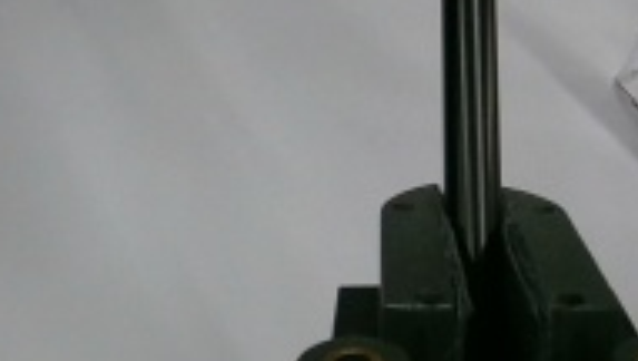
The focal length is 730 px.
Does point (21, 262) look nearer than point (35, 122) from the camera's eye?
Yes

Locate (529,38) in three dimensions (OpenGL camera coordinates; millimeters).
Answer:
(83, 56, -279)

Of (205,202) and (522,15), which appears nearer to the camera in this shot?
(205,202)

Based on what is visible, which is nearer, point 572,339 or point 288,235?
point 572,339

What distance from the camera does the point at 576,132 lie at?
0.25 meters

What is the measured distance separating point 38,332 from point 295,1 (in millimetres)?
150

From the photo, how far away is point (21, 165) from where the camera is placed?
0.742 ft

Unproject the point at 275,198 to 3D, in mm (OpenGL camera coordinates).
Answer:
(-12, -6, -226)

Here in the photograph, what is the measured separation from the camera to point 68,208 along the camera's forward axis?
21.9 cm

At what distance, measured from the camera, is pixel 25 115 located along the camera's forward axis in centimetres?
23.7

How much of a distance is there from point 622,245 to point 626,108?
0.06m

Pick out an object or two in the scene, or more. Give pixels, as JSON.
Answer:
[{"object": "brush", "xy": [465, 38]}]

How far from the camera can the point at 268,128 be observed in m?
0.24

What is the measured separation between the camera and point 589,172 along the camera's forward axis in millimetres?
242

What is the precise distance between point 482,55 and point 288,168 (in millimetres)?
155

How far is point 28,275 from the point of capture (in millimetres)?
206

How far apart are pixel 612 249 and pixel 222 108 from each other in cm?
13.6

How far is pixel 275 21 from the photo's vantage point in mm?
272
